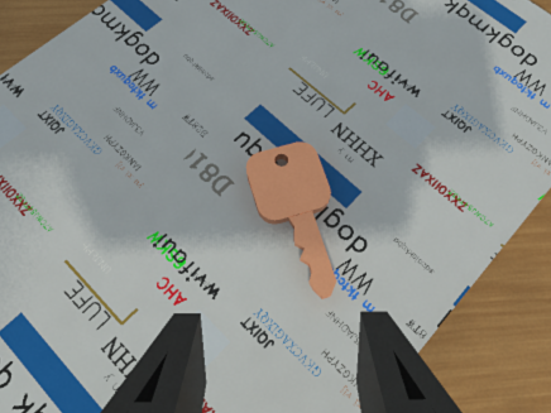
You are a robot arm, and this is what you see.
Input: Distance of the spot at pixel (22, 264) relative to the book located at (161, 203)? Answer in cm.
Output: Roughly 3.9 centimeters
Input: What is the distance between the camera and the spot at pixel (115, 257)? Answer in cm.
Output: Roughly 14.1 centimeters
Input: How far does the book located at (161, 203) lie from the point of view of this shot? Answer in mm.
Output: Roughly 146 millimeters
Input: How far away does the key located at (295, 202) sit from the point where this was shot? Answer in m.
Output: Roughly 0.143 meters
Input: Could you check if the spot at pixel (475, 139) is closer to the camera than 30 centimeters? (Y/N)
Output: Y
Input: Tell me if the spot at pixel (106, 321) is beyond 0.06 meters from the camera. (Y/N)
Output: Y
